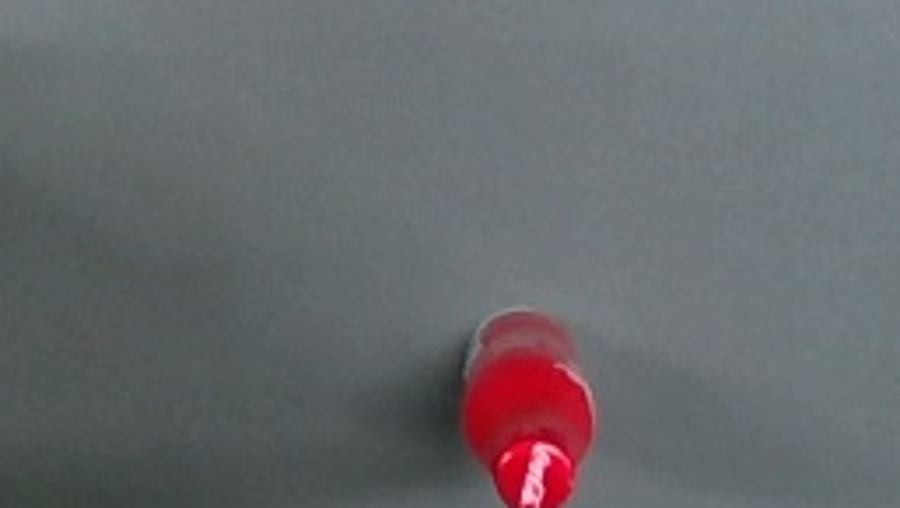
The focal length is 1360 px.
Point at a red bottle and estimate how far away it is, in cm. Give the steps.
Position in the image: (527, 408)
Edge pixels: (464, 413), (593, 413)
Apparent span = 593 - 464 = 129 px
Real span ~ 4.9 cm
Depth = focal length * real span / apparent span = 1360 * 4.9 / 129 = 51.7 cm
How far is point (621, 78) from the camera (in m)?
0.62
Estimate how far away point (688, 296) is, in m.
0.63
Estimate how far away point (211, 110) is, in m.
0.63
